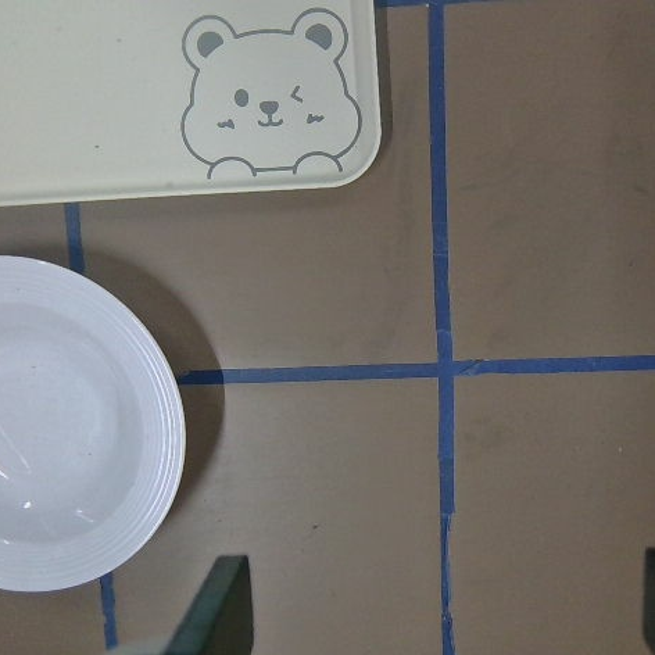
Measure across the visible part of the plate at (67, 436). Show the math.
Actual size: about 21.4 cm
Edges: (66, 269), (66, 587)
Size in the image = 587 - 269 = 318 px
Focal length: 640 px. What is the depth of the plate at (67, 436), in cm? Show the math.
Distance = focal length * actual size / size in the image = 640 * 21.4 / 318 = 43.1 cm
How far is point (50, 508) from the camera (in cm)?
43.8
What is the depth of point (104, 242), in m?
0.43
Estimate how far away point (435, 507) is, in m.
0.45
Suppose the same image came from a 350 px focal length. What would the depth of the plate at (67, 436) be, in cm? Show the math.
Distance = focal length * actual size / size in the image = 350 * 21.4 / 318 = 23.6 cm
